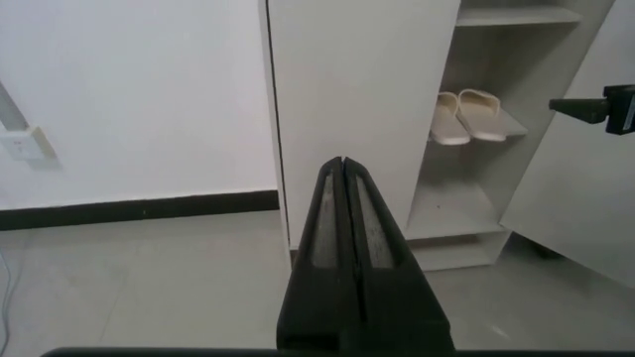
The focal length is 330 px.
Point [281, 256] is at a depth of 27.7 in.
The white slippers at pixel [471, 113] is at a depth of 22.5 in.
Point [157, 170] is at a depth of 27.4 in.
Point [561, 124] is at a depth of 18.5 in.
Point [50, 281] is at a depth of 26.0 in.
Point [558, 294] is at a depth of 25.7 in.
